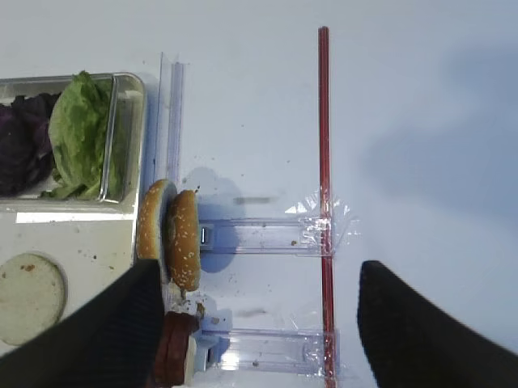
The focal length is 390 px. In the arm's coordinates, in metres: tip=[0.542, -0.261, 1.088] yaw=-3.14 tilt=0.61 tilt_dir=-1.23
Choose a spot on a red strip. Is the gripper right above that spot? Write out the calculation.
Red strip: at (328, 299)
Where the gripper would land: (323, 268)
Error right in the image ≈ 0.004 m
Error up in the image ≈ -0.029 m
Image right, in the arm's axes = (cos(yaw), sin(yaw)) = (cos(-3.14), sin(-3.14)) = (-1.000, -0.002)
Image up, in the arm's axes = (-sin(yaw), cos(yaw)) = (0.002, -1.000)
Move = error right · image right + error up · image up = 0.004 · (-1.000, -0.002) + (-0.029) · (0.002, -1.000) = (-0.004, 0.029) m
Goal = tip + move = (0.542, -0.261) + (-0.004, 0.029) = (0.538, -0.232) m
Distance to move = √((-0.004)² + 0.029²) = 0.029 m
Lined up (within 0.02 m)? 0.029 ≥ 0.02, so no
